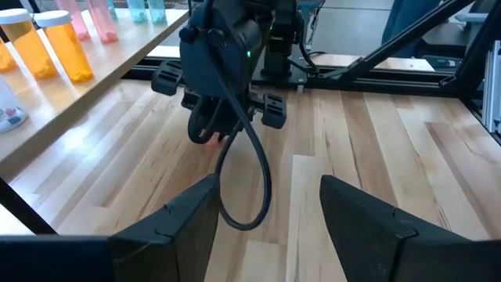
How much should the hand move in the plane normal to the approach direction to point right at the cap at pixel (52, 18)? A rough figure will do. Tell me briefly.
You'd move 7 inches to the left and 3 inches up.

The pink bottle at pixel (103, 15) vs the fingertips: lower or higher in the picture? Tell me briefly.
The pink bottle at pixel (103, 15) is higher in the picture.

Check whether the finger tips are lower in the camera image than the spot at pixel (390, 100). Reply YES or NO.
YES.

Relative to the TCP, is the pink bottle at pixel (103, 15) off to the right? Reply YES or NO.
NO.

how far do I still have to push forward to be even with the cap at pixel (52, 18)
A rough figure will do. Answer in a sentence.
Projected onto the approach axis, the distance from the fingertips to the cap at pixel (52, 18) comes to 6 inches.

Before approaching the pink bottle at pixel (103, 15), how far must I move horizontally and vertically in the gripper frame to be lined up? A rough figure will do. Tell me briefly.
You'd move 8 inches to the left and 4 inches up.

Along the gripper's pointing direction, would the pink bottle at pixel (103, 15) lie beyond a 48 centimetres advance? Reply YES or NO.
NO.

